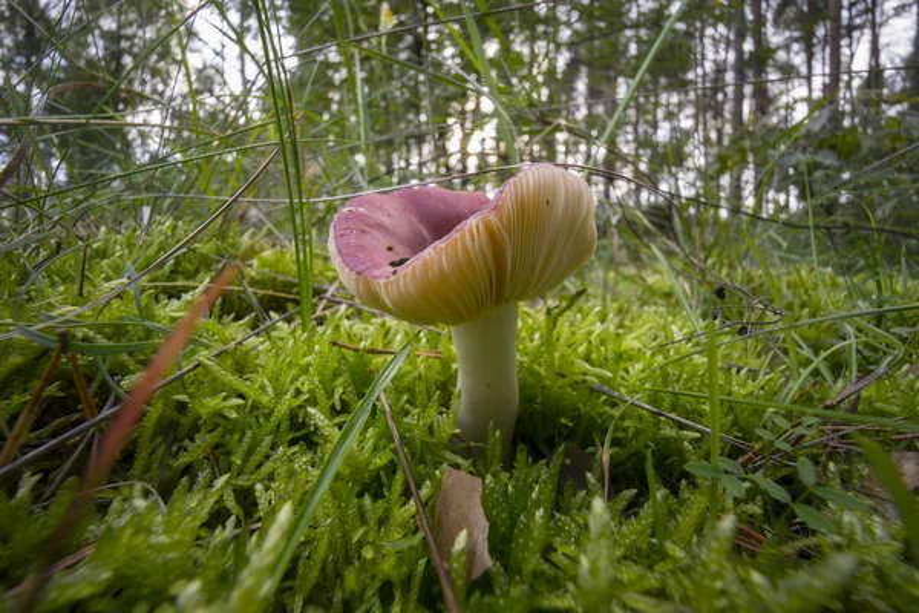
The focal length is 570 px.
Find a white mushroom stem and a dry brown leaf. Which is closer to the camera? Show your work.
White mushroom stem: pixel (487, 376), depth ≈ 16.4 cm
Dry brown leaf: pixel (463, 518), depth ≈ 11.9 cm
Depths: 11.9 < 16.4
Closer: dry brown leaf
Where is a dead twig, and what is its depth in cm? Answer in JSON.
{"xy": [668, 416], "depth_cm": 15.2}
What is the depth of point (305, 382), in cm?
16.7
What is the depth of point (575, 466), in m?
0.16
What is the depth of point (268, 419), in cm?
15.8
